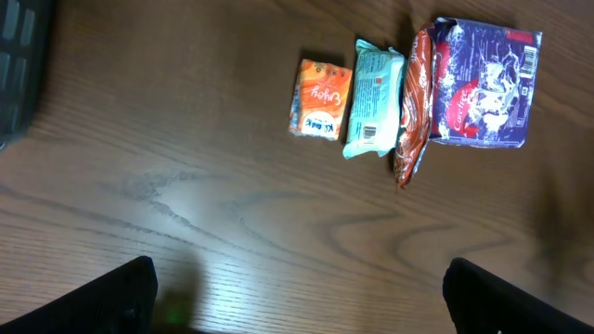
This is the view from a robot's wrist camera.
[request] Does the orange packet at <322, 84> measure less than 75 mm from side to side? (yes/no)
[reply] Yes
[request] What is the depth value of the purple packet at <485, 59>?
[reply] 309 mm
